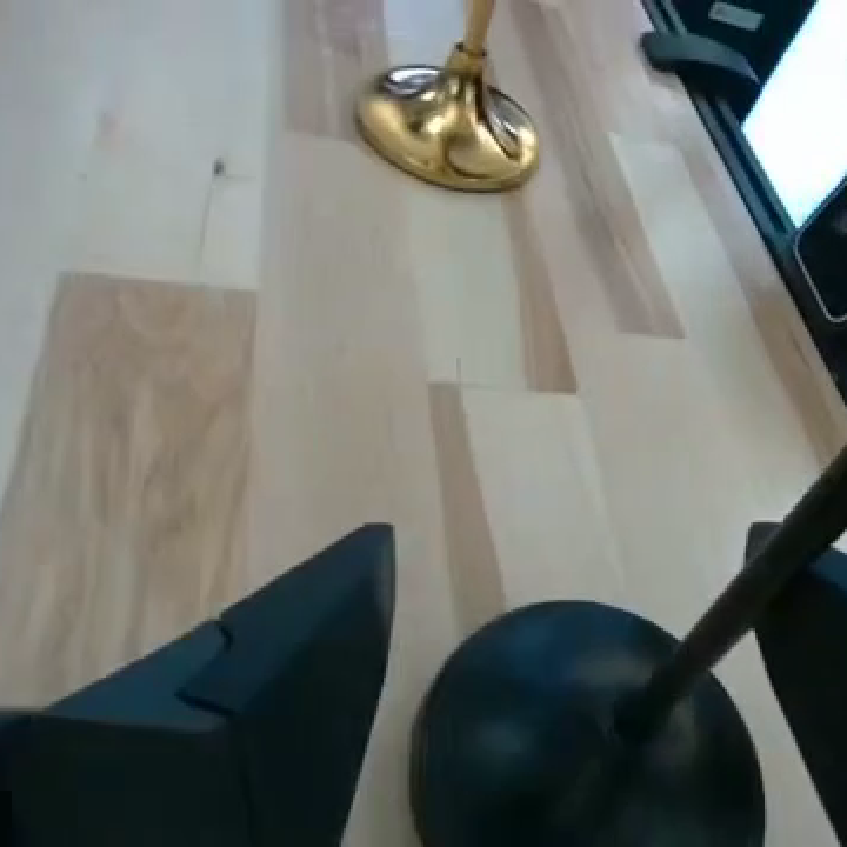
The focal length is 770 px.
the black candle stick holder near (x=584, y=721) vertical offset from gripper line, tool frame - Down 0.053 m
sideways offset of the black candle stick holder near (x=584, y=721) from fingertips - Right 0.006 m
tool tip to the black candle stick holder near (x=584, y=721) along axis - 0.029 m
